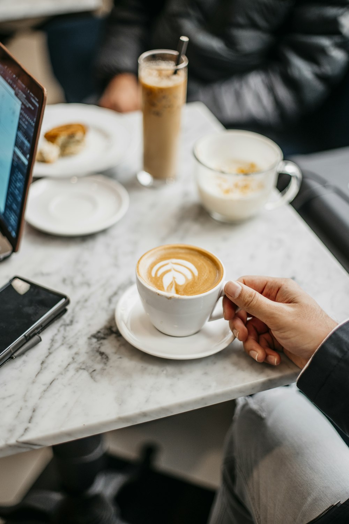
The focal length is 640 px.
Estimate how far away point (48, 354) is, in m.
0.638
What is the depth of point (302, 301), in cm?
63.4
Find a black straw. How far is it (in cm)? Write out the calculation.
Pixel: (181, 50)
Opposite edges: (175, 74), (185, 36)
Size in the image = sqrt((185 - 175)^2 + (74 - 36)^2) = 39 px
True size ≈ 4.8 cm
Distance = focal length * true size / size in the image = 640 * 4.8 / 39 = 78.8 cm
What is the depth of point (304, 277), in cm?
72.5
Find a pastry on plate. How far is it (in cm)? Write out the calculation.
Pixel: (68, 138)
Opposite edges: (45, 138), (84, 138)
Size in the image = 84 - 45 = 39 px
True size ≈ 5.5 cm
Distance = focal length * true size / size in the image = 640 * 5.5 / 39 = 90.3 cm
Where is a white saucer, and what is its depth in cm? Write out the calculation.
Pixel: (165, 342)
Opposite edges: (115, 317), (223, 349)
Size in the image = sqrt((223 - 115)^2 + (349 - 317)^2) = 113 px
True size ≈ 11.3 cm
Distance = focal length * true size / size in the image = 640 * 11.3 / 113 = 64.0 cm
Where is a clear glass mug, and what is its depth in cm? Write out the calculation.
Pixel: (161, 113)
Opposite edges: (158, 184), (164, 49)
Size in the image = sqrt((164 - 158)^2 + (184 - 49)^2) = 135 px
True size ≈ 17.3 cm
Distance = focal length * true size / size in the image = 640 * 17.3 / 135 = 82.0 cm
